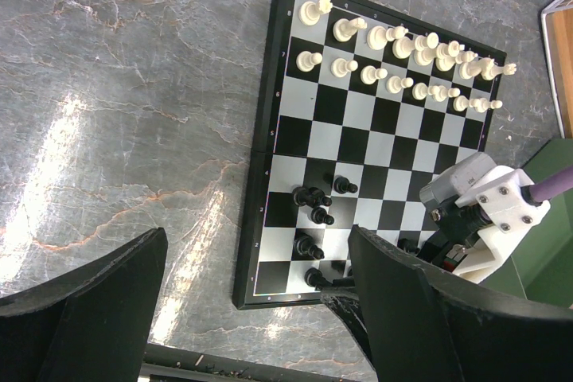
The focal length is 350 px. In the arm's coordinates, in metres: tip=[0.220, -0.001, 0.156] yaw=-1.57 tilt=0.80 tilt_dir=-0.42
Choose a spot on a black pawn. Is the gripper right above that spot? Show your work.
Black pawn: pixel (344, 187)
Going straight down, the gripper lands at: (189, 186)
Gap right in the picture ≈ 0.140 m
Gap up in the picture ≈ -0.006 m
Picture right, in the arm's axes = (cos(yaw), sin(yaw)) = (cos(-1.57), sin(-1.57)) = (0.001, -1.000)
Picture up, in the arm's axes = (-sin(yaw), cos(yaw)) = (1.000, 0.001)
Move = gap right × picture right + gap up × picture up = 0.140 × (0.001, -1.000) + (-0.006) × (1.000, 0.001) = (-0.006, -0.140) m
New position = tip + move = (0.220, -0.001) + (-0.006, -0.140) = (0.214, -0.141) m
Length of the move = √((-0.006)² + (-0.140)²) = 0.140 m
Lined up (within 0.02 m)? 0.140 ≥ 0.02, so no
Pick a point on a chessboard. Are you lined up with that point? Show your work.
Chessboard: pixel (344, 129)
Going straight down, the gripper lands at: (189, 186)
Gap right in the picture ≈ 0.139 m
Gap up in the picture ≈ 0.047 m
Picture right, in the arm's axes = (cos(yaw), sin(yaw)) = (cos(-1.57), sin(-1.57)) = (0.001, -1.000)
Picture up, in the arm's axes = (-sin(yaw), cos(yaw)) = (1.000, 0.001)
Move = gap right × picture right + gap up × picture up = 0.139 × (0.001, -1.000) + 0.047 × (1.000, 0.001) = (0.047, -0.139) m
New position = tip + move = (0.220, -0.001) + (0.047, -0.139) = (0.267, -0.140) m
Length of the move = √(0.047² + (-0.139)²) = 0.147 m
Lined up (within 0.02 m)? 0.147 ≥ 0.02, so no
